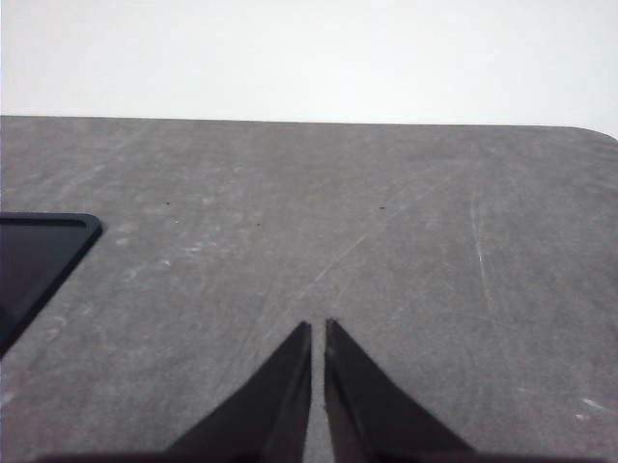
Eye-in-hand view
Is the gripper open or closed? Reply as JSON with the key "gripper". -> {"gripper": "closed"}
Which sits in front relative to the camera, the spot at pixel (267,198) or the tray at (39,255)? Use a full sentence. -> Looking at the spot at pixel (267,198) and the tray at (39,255), what sits nearer the lens is the tray at (39,255).
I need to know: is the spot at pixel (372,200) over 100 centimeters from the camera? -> No
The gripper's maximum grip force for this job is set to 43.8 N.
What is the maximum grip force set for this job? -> The maximum grip force is set to 43.8 N.
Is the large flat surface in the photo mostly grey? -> Yes, it is grey
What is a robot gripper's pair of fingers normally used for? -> Grasping and holding objects
